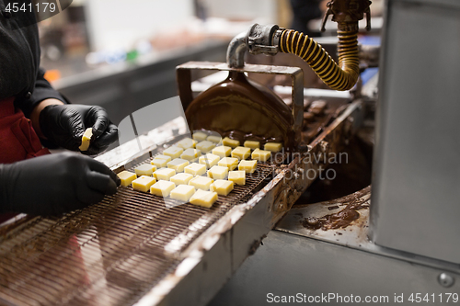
Query: How long is the metal bracket at its longest point?
A) 13 inches
B) 8 inches
Result: B
Query: how far apart the yellow candy piece at (203, 198) and the metal bracket at (247, 68)
A) 5 inches
B) 9 inches
Result: B
Query: What's the 3D distance the black latex glove at (75, 126) to the metal pipe at (237, 51)?
A) 11 inches
B) 7 inches
C) 17 inches
Result: A
Query: Camera distance of the metal bracket?
A) 15 inches
B) 30 inches
Result: B
Query: From the camera's point of view, which is nearer: the yellow candy piece at (203, 198) or the black latex glove at (75, 126)?
A) the black latex glove
B) the yellow candy piece
Result: B
